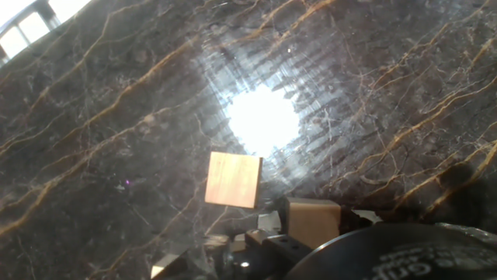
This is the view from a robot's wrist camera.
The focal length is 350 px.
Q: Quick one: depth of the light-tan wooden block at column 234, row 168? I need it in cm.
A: 20.4 cm
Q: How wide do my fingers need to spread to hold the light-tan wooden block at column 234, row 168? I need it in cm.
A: 2.9 cm
